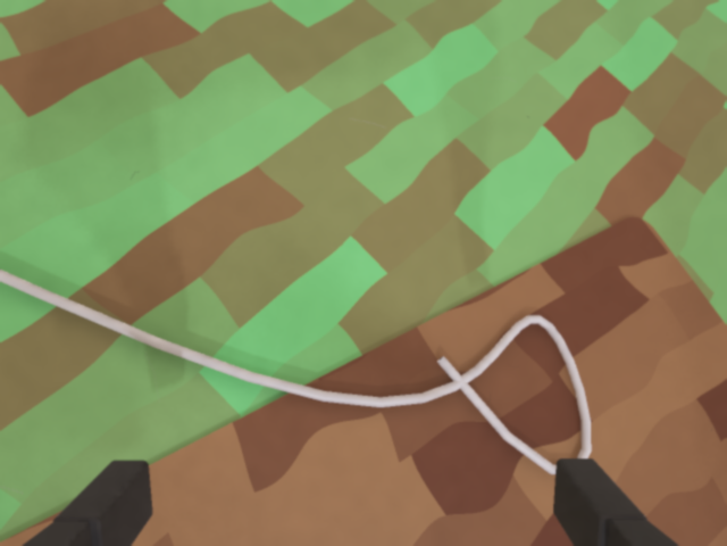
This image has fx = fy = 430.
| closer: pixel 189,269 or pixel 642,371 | Pixel 189,269 |
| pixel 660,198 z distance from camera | 249 mm |
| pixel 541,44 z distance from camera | 276 mm |
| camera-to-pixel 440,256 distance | 200 mm |
